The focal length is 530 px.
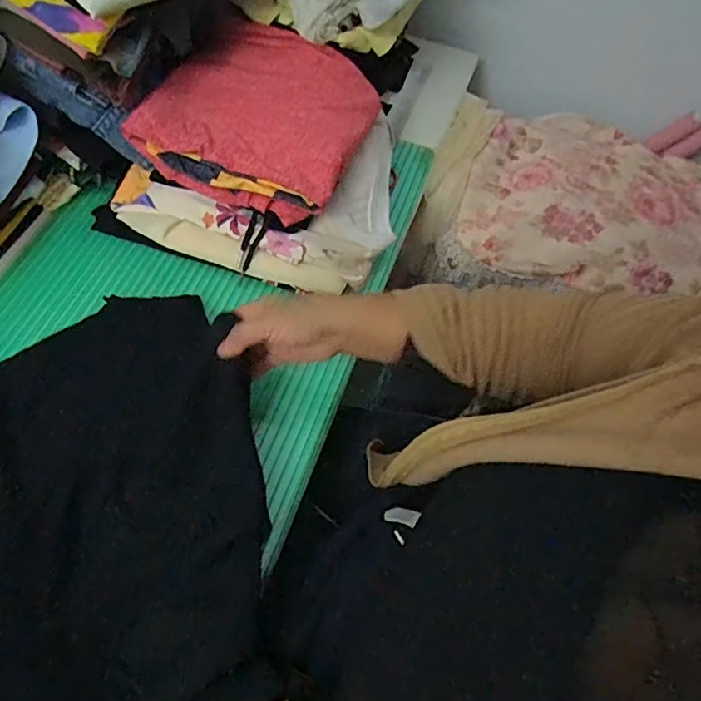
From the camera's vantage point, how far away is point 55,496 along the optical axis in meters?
0.468

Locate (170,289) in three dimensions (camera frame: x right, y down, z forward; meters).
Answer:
(-0.215, -0.072, 0.601)

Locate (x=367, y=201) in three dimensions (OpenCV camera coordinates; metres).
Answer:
(0.016, -0.178, 0.631)

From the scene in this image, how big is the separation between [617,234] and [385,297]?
0.400m

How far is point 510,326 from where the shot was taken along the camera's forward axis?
42.0 centimetres

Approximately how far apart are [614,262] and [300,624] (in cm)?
56.2

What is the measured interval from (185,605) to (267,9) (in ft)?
2.110

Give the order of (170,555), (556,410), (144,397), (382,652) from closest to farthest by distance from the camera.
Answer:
(556,410) → (382,652) → (170,555) → (144,397)

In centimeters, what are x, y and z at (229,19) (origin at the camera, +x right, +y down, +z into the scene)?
(-14.7, -40.1, 60.0)

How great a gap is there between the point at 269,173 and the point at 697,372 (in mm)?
426

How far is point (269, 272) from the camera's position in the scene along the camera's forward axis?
1.938ft

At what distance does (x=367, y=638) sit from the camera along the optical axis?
41.7cm

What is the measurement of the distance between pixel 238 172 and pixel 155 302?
0.167 meters

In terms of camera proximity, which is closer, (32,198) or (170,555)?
(170,555)

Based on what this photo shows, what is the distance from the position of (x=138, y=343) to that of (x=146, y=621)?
0.842ft

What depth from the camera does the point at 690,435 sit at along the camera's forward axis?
0.228 m

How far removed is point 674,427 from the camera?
23.3cm

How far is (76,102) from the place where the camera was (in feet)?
1.699

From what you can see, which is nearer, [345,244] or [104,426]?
[104,426]

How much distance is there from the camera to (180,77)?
57.1cm

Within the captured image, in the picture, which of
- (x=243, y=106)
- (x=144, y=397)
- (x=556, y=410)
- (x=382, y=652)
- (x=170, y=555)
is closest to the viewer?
(x=556, y=410)

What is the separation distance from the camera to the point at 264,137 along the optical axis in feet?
1.821
